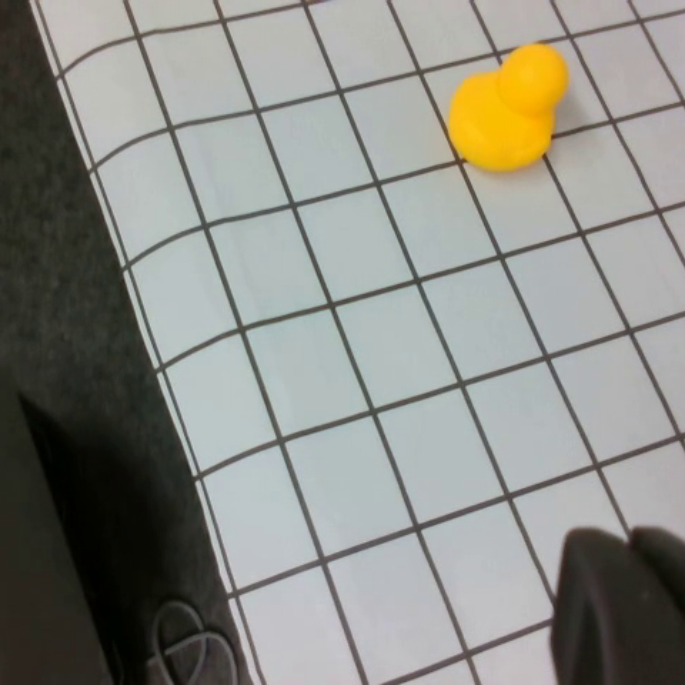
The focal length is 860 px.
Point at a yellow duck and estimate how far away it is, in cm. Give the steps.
Pixel: (510, 106)
Endpoints: (457, 89), (554, 118)
Apparent span = sqrt((554 - 457)^2 + (118 - 89)^2) = 101 px
Real span ≈ 4.4 cm
Distance from the camera = focal length * real span / apparent span = 860 * 4.4 / 101 = 37.5 cm
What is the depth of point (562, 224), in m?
0.39
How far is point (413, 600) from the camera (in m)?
0.34
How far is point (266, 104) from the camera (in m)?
0.39
